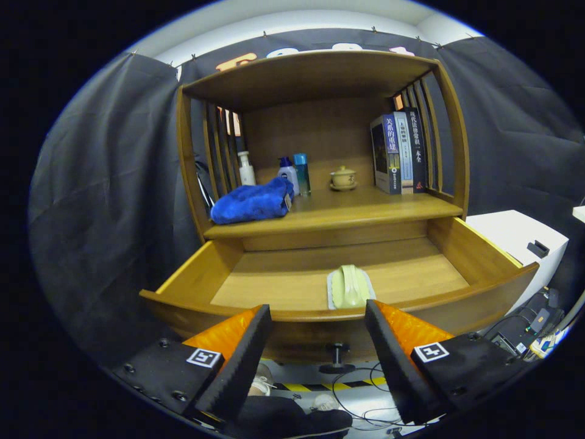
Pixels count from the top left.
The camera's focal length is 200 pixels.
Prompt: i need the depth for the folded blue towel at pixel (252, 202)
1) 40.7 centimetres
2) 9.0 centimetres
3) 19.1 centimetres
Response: 1) 40.7 centimetres

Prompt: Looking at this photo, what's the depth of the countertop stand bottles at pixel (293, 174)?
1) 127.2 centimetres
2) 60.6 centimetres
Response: 2) 60.6 centimetres

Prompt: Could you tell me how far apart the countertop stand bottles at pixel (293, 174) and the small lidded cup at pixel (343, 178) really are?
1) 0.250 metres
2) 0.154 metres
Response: 2) 0.154 metres

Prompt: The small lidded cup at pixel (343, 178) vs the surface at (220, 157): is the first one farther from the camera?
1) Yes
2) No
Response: 1) Yes

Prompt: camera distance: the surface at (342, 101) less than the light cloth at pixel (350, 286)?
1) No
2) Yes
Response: 1) No

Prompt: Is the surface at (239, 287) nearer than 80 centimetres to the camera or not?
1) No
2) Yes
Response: 2) Yes

